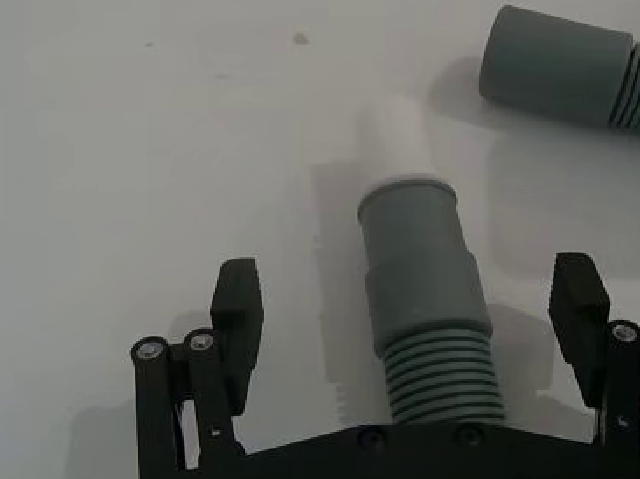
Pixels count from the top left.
What is the depth value of the tipped hose at pixel (429, 341), in millimeters? Roughly is fine. Answer: Close to 135 millimetres.
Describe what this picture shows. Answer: An open black gripper is positioned around a ribbed grey hose end on a pale surface, with another grey hose end at the upper right.
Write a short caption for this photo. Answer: Gripper over grey hose ends
How far is the point at (528, 215) from where the picture was taken, in millimeters? Roughly is fine. Answer: 159 millimetres.
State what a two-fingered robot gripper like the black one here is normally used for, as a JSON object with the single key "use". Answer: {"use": "grasping and holding objects"}
Does the point at (418, 257) or the point at (525, 67) sit farther from the camera? Answer: It's the point at (525, 67).
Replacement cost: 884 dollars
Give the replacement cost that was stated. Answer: The stated replacement cost is 884 dollars.
